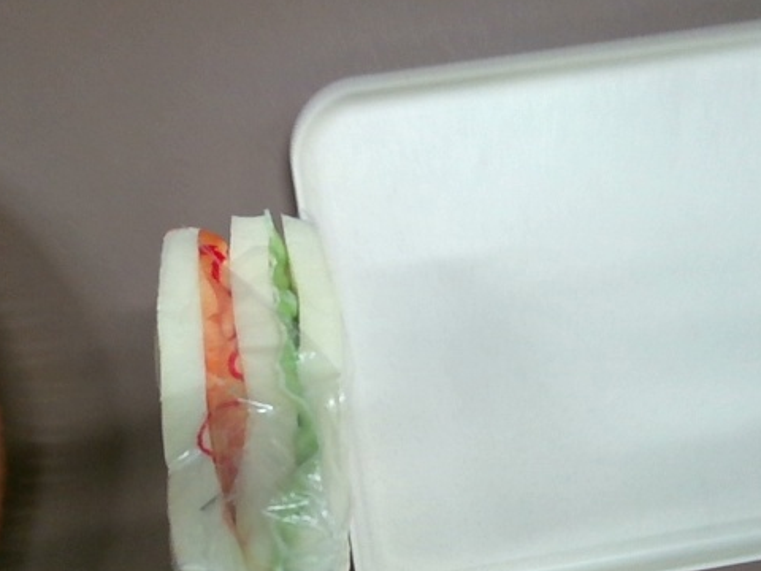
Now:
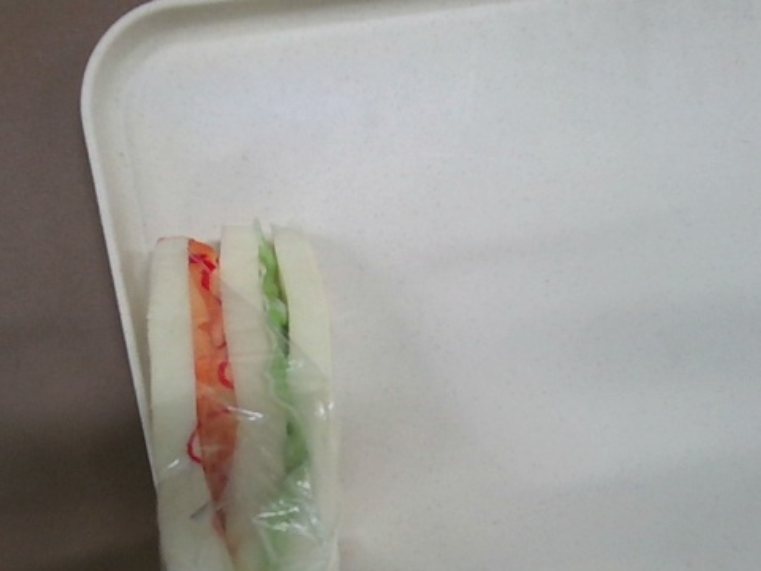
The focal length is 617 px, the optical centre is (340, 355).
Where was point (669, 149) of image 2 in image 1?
[694, 183]
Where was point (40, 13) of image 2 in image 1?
[261, 93]
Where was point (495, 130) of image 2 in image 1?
[569, 170]
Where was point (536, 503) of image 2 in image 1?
[592, 435]
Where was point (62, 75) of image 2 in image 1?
[274, 134]
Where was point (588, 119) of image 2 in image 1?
[636, 162]
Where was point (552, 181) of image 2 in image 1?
[609, 206]
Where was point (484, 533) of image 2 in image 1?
[554, 455]
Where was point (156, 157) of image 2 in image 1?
[336, 190]
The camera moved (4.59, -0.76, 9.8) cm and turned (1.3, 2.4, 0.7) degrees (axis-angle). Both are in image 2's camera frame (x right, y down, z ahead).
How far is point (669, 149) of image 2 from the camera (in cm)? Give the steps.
Same point in image 1: (694, 183)
Lens distortion: small
Without the rotation = (694, 183) rotated by (-1.3, -2.4, -0.7) degrees = (656, 198)
Disparity in y = 198 - 149 = 49 px
Pixels from centre = 198 - 355 = -157 px
Depth = (focal length * move down - pixels from centre * move ahead) / disparity = (617 * (-0.76) - (-157) * 9.8) / 49 = (-468.92 - (-1538.6)) / 49 = 1069.68 / 49 = 21.8 cm
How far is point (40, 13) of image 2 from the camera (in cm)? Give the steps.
Same point in image 1: (261, 93)
Lens distortion: small
Without the rotation = (261, 93) rotated by (-1.3, -2.4, -0.7) degrees = (232, 109)
Disparity in x = 232 - 40 = 192 px
Pixels from centre = 232 - 340 = -108 px
Depth = (focal length * move right - pixels from centre * move ahead) / disparity = (617 * 4.59 - (-108) * 9.8) / 192 = (2832.03 - (-1058.4)) / 192 = 3890.43 / 192 = 20.3 cm
